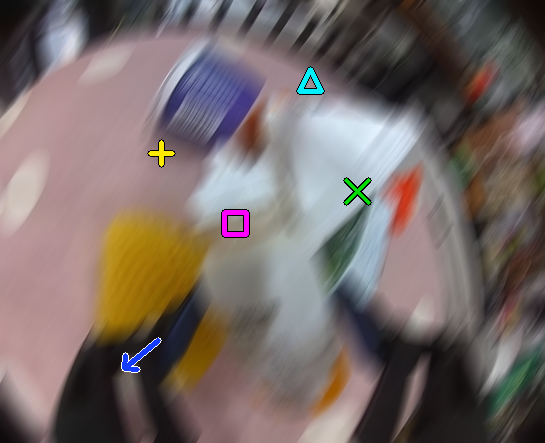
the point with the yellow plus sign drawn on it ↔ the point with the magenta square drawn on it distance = 11.9 cm
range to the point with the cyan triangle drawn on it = 28.1 cm
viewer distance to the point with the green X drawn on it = 9.2 cm
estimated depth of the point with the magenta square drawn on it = 8.1 cm
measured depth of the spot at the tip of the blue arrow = 9.0 cm
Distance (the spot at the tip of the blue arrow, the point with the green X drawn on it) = 17.8 cm
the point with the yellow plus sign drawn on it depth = 14.7 cm
